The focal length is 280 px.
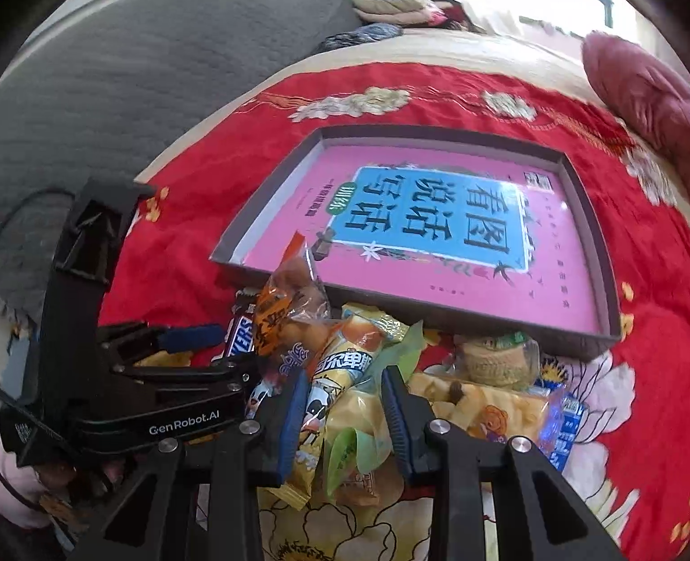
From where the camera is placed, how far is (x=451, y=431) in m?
0.069

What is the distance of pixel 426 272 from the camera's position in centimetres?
19.0

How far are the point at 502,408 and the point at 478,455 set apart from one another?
0.149 feet

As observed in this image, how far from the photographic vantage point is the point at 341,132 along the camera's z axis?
310 millimetres

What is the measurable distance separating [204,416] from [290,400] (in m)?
0.042

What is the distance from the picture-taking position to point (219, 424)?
10.0cm

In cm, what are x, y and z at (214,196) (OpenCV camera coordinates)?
(-16.5, -10.9, 31.3)

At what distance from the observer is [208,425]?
0.095 m

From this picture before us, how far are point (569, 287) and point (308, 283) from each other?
0.185 m

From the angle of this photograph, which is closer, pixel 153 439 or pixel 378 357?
pixel 153 439

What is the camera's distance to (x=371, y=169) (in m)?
0.279

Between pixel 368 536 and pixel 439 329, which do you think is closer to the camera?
pixel 368 536

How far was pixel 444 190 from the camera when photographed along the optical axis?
0.238m

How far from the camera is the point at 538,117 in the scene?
0.970 ft

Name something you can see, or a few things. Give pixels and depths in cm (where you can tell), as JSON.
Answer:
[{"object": "grey quilted fabric", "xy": [101, 78]}, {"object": "green-edged packet", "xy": [497, 353], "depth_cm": 11.8}, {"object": "yellow wrapped snack", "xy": [344, 393], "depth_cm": 11.1}]

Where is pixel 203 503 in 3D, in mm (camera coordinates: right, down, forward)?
(-95, 144, 119)

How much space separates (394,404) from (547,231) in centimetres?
20.6

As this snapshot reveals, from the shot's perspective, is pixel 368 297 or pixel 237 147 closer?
pixel 368 297
